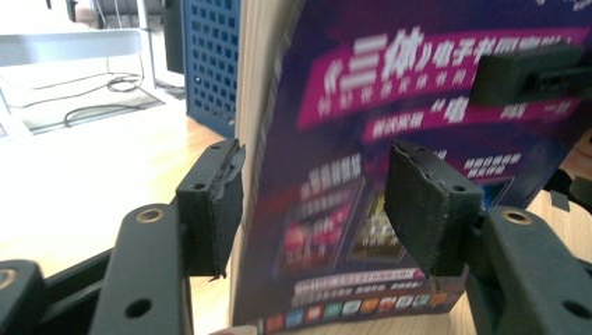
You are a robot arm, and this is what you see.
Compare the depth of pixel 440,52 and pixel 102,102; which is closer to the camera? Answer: pixel 440,52
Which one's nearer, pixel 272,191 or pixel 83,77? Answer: pixel 272,191
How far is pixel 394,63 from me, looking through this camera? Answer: around 11.8cm
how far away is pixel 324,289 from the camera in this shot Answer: around 19.3cm
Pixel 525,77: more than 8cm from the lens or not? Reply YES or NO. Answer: YES
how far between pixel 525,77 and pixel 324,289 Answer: around 15.5cm
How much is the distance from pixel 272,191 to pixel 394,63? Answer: around 7.3cm
